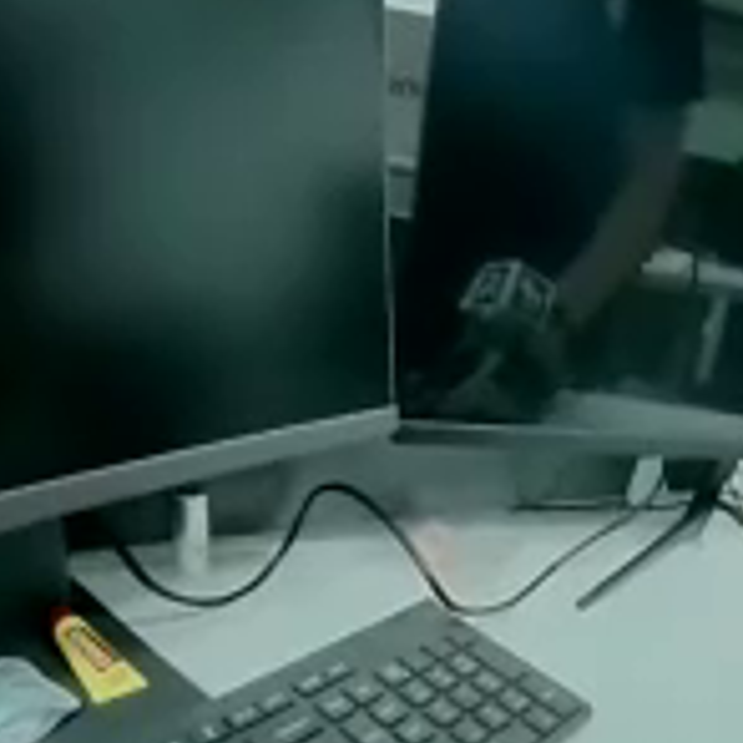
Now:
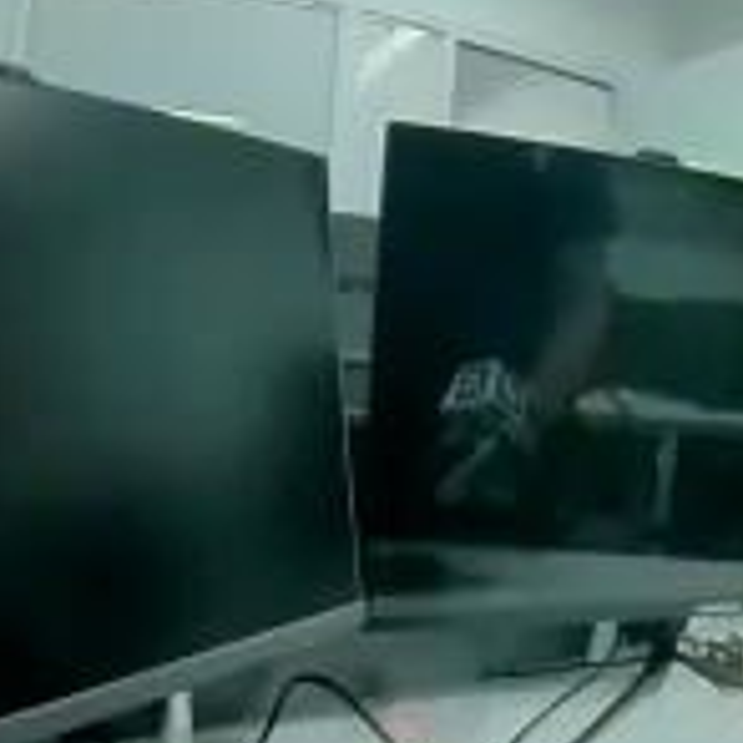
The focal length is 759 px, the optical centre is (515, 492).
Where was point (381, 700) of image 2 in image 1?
[410, 519]
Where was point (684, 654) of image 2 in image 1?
[728, 504]
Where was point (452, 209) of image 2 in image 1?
out of view
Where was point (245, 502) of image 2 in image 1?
[273, 283]
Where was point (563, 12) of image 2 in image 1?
out of view
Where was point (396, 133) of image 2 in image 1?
out of view
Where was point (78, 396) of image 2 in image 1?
[92, 146]
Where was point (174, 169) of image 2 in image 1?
out of view
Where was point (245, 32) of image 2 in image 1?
out of view
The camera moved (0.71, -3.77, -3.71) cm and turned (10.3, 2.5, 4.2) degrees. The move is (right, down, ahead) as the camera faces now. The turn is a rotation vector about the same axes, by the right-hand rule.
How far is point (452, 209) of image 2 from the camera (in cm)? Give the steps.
Match in image 1: out of view, so can't triangulate
Depth by eye ≈ 50.4 cm
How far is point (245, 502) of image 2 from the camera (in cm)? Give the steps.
Match in image 1: (273, 283)
Lens distortion: too large to triangulate
Depth by eye ≈ 43.9 cm
